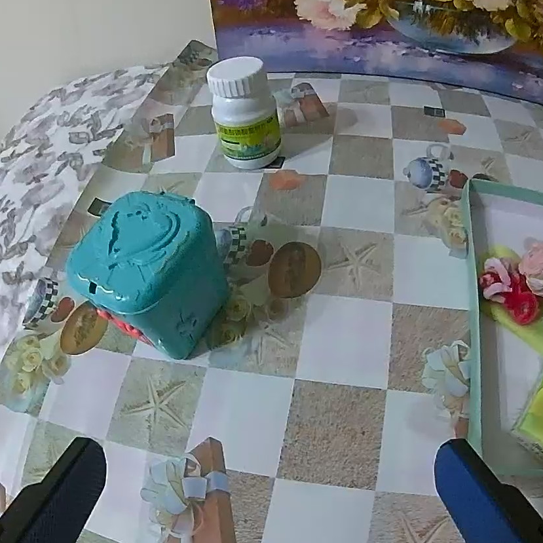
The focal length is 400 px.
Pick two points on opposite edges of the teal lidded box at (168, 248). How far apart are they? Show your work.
Physical span ≈ 8.3 cm
Edges: (119, 320), (198, 206)
Span in pixels = √((198 - 119)² + (320 - 206)²) = 139 px
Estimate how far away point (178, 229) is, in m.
0.228
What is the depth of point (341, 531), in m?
0.216
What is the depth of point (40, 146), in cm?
48.3
